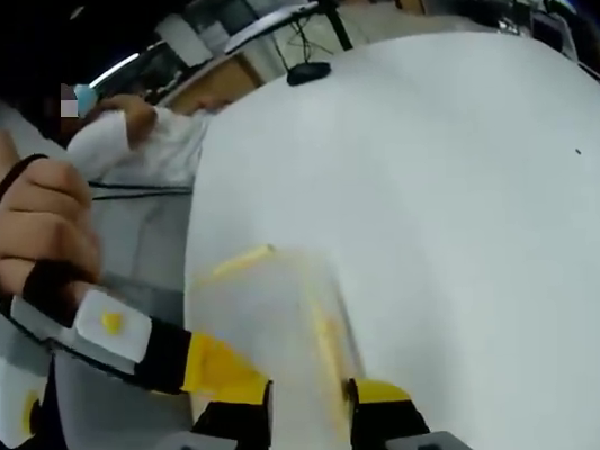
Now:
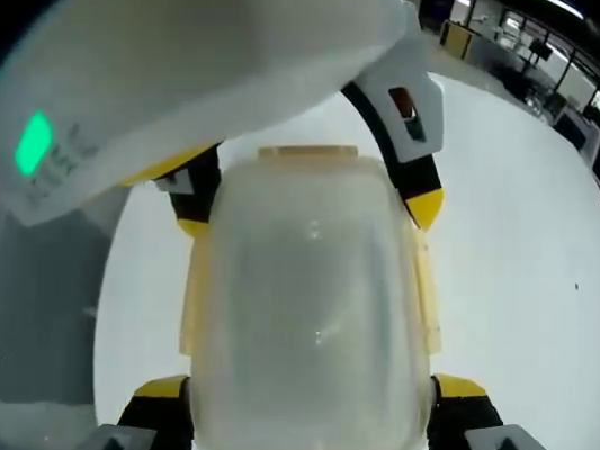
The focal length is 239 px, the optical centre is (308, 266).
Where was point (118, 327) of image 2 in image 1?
[202, 303]
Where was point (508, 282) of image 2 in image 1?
[495, 163]
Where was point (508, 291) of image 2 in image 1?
[498, 170]
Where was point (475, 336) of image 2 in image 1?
[478, 210]
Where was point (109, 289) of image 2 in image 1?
[191, 282]
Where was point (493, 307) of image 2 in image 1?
[487, 185]
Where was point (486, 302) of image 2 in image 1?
[479, 182]
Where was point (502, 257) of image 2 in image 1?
[482, 147]
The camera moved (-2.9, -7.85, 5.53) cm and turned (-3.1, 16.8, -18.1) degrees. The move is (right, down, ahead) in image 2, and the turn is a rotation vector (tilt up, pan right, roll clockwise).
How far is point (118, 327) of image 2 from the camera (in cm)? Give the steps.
Match in image 1: (202, 303)
Lens distortion: too large to triangulate
Depth ≈ 16.3 cm
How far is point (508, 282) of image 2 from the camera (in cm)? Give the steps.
Match in image 1: (495, 163)
Lens distortion: too large to triangulate
Depth ≈ 17.4 cm
